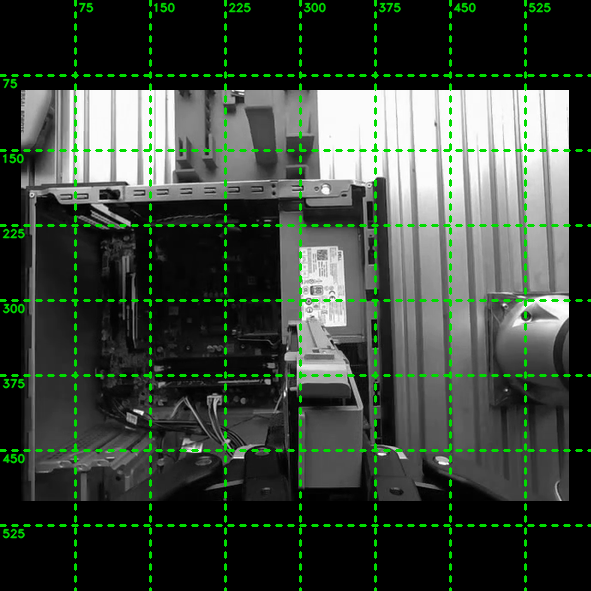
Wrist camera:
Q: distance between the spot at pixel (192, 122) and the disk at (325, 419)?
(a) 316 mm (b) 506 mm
b
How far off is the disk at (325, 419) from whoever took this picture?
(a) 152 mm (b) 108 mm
b
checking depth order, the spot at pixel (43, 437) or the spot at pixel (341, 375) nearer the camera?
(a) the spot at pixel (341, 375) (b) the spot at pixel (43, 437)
a
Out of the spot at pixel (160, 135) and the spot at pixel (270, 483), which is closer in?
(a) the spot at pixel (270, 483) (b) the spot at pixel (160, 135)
a
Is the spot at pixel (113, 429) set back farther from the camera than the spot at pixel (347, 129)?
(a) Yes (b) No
b
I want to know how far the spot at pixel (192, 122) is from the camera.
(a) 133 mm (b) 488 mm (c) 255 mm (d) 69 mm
b
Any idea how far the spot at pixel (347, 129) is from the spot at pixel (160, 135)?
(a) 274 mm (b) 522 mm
a
